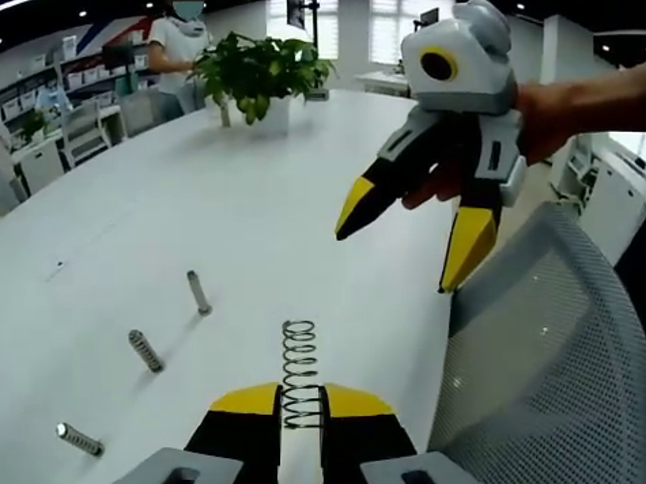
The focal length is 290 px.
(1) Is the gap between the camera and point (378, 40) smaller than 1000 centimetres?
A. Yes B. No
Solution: A
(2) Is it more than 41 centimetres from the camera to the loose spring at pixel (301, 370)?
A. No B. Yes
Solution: A
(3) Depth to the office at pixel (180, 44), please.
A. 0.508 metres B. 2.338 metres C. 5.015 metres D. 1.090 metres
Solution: D
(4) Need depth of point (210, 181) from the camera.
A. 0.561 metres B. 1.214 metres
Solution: A
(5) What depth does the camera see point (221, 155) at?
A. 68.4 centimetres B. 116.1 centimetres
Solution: A
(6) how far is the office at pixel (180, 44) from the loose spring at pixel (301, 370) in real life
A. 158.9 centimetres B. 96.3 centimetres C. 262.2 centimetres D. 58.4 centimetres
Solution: A
